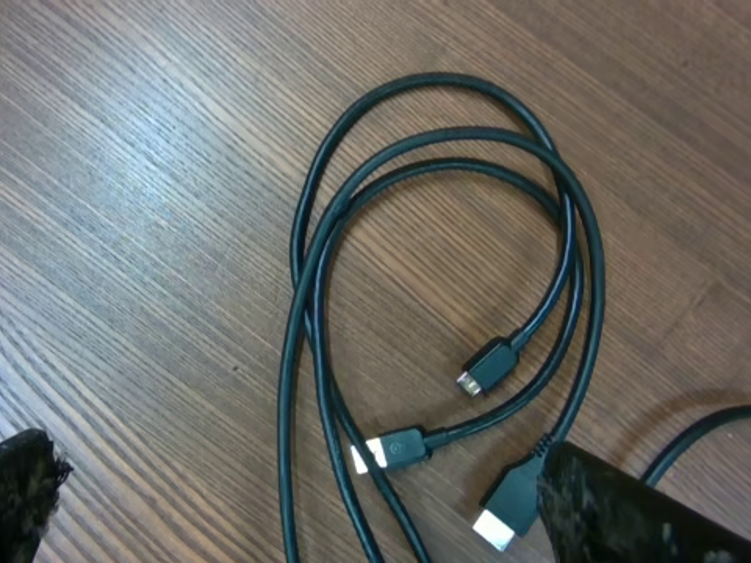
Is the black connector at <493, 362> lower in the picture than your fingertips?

No.

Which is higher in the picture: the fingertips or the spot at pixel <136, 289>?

In the picture, the spot at pixel <136, 289> appears higher than the fingertips.

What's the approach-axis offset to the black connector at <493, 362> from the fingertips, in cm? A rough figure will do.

Estimated 11 cm.

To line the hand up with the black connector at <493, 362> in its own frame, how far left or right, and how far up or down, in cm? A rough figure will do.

You'd move 8 cm to the right and 5 cm down.

